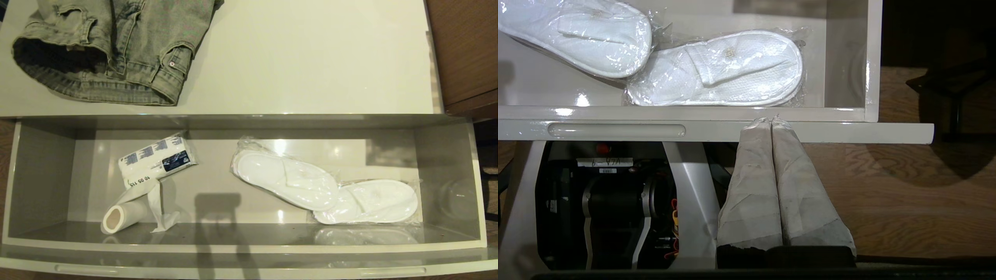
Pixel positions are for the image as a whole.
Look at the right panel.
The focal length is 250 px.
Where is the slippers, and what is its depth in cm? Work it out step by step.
Position in the image: (716, 70)
Endpoints: (644, 68), (803, 68)
Size in the image = 803 - 644 = 159 px
True size ≈ 23.4 cm
Depth = focal length * true size / size in the image = 250 * 23.4 / 159 = 36.8 cm
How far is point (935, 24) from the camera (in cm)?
78.2
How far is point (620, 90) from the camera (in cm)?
40.3
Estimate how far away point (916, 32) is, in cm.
78.3
